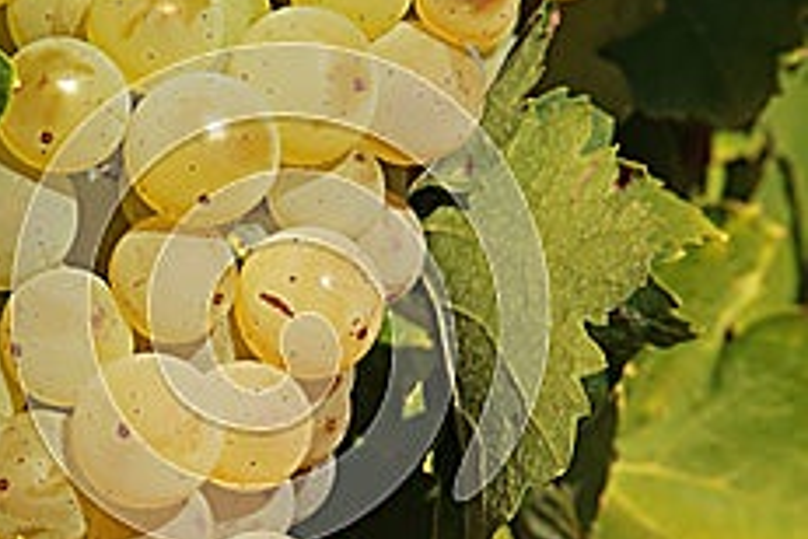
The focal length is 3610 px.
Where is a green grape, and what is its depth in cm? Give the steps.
Location: (201, 148)
Endpoints: (131, 176), (274, 124)
Size in pixels = √((274 - 131)² + (176 - 124)²) = 152 px
Real size ≈ 1.5 cm
Distance from the camera = focal length · real size / size in pixels = 3610 · 1.5 / 152 = 35.6 cm
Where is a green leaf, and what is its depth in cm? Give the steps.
Location: (543, 281)
Endpoints: (491, 530), (578, 99)
Size in pixels = √((578 - 491)² + (530 - 99)²) = 440 px
Real size ≈ 4.6 cm
Distance from the camera = focal length · real size / size in pixels = 3610 · 4.6 / 440 = 37.7 cm
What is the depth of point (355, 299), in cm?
35.8
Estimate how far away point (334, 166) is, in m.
0.366
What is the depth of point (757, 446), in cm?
49.2
